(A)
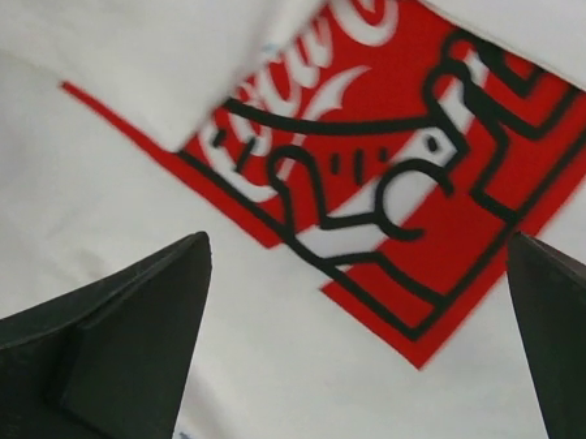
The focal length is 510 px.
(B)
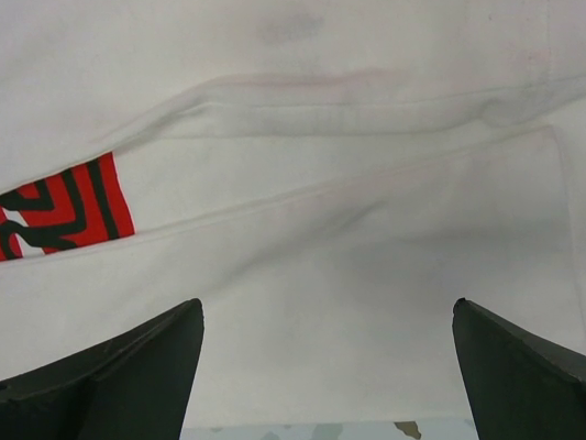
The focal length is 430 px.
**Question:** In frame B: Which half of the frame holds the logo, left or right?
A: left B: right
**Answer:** A: left

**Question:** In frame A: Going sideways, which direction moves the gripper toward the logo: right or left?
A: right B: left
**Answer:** A: right

